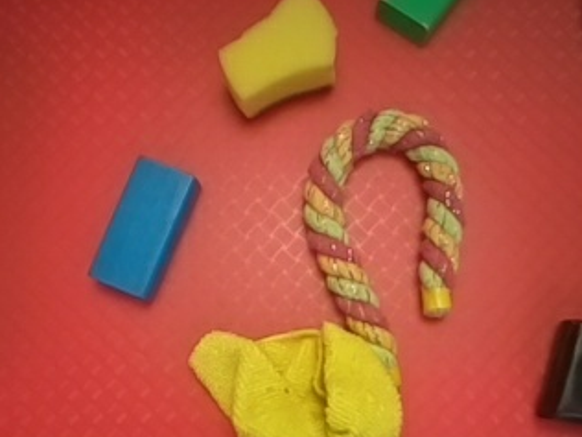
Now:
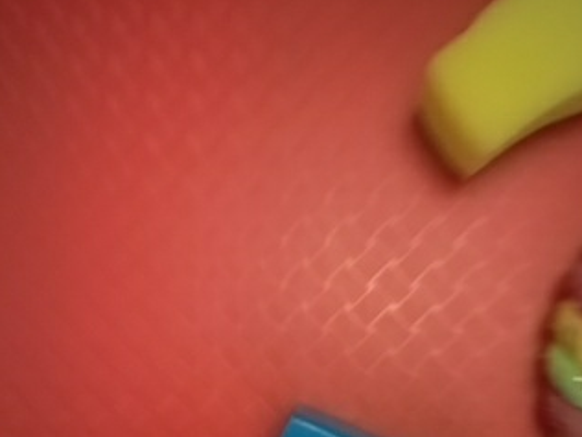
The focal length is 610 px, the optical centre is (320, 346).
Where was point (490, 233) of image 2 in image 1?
[273, 146]
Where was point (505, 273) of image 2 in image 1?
[281, 166]
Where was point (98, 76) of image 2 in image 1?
[64, 65]
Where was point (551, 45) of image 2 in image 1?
[285, 47]
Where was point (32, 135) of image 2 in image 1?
[28, 97]
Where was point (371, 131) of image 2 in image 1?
[210, 94]
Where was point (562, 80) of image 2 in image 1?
[290, 63]
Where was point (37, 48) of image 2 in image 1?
[30, 50]
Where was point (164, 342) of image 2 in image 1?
[100, 205]
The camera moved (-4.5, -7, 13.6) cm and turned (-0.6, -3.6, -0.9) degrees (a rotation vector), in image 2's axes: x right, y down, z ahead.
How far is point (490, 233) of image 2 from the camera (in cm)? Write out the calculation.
Match in image 1: (273, 146)
Lens distortion: small
With the camera's turn undone = (273, 146) rotated by (0.6, 3.6, 0.9) degrees = (315, 139)
Parallax in x = 315 - 490 = -175 px
Pixels from centre = 315 - 320 = -5 px
Depth = (focal length · move right - pixels from centre · move ahead) / parallax = (610 · (-4.5) - (-5) · 13.6) / (-175) = (-2745 - (-68)) / (-175) = -2677 / (-175) = 15.3 cm
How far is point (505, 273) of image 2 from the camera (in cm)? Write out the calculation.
Match in image 1: (281, 166)
Lens distortion: small
With the camera's turn undone = (281, 166) rotated by (0.6, 3.6, 0.9) degrees = (322, 159)
Parallax in x = 322 - 505 = -183 px
Pixels from centre = 322 - 320 = 2 px
Depth = (focal length · move right - pixels from centre · move ahead) / parallax = (610 · (-4.5) - 2 · 13.6) / (-183) = (-2745 - 27.2) / (-183) = -2772.2 / (-183) = 15.1 cm
